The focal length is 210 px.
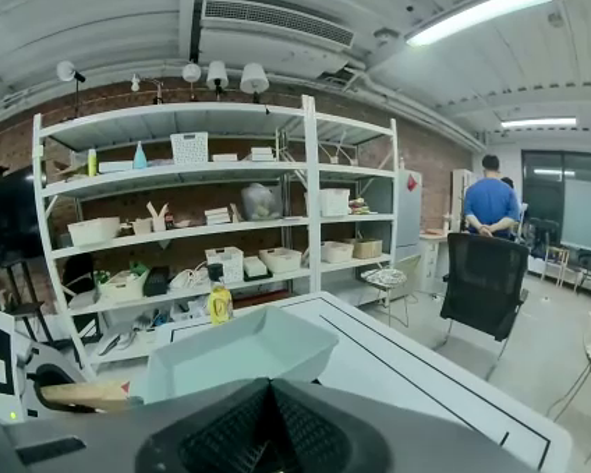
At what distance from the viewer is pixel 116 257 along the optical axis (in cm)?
155.9

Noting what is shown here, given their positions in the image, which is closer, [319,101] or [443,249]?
[319,101]

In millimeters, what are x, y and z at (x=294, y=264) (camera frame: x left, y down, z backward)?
(3, 221, -1676)

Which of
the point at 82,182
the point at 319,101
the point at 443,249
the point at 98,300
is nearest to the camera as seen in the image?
the point at 82,182

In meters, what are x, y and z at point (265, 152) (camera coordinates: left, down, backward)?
(0.202, -0.599, -1.478)

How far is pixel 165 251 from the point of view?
5.825ft

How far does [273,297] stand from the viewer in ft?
6.569

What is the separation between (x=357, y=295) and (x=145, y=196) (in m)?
2.423

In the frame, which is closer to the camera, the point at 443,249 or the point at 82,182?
the point at 82,182

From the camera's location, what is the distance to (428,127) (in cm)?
324.4

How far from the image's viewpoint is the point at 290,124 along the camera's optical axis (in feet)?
5.886

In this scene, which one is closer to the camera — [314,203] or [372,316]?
[314,203]

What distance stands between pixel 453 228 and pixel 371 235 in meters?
2.178

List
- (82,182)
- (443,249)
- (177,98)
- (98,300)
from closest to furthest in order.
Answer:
(82,182) → (98,300) → (177,98) → (443,249)

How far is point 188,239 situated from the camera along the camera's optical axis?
6.155 ft

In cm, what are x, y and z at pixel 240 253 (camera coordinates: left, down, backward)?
(39.1, 11.3, -146.3)

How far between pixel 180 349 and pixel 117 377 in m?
1.706

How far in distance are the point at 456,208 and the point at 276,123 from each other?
3596 millimetres

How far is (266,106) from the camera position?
1448 millimetres

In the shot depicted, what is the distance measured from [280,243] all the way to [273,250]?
1.107ft

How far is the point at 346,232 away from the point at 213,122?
1.869 m

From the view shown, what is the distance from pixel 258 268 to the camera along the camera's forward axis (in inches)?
61.03

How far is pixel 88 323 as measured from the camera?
1.275m
